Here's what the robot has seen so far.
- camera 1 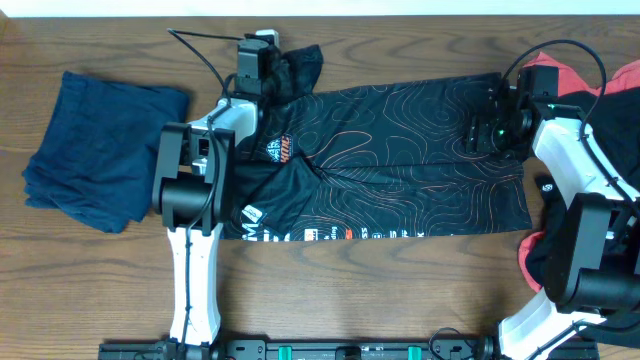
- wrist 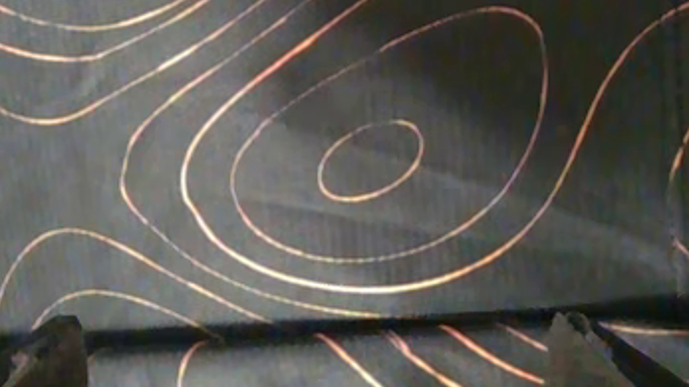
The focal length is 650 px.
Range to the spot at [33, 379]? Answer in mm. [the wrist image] approx. 79 mm
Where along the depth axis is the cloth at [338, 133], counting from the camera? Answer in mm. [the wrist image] approx. 145 mm
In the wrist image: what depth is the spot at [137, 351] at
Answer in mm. approx. 163 mm
